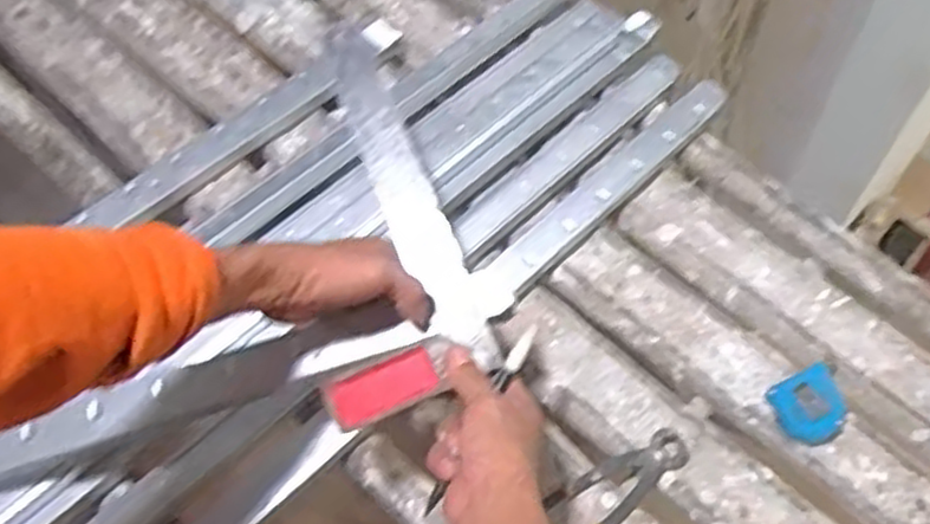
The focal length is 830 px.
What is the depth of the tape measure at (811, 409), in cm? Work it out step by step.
Endpoints: (792, 374), (827, 444)
Real size ≈ 7.0 cm
Size in the image = √((827 - 792)² + (444 - 374)²) = 78 px
Depth = focal length × real size / size in the image = 830 × 7.0 / 78 = 74.5 cm
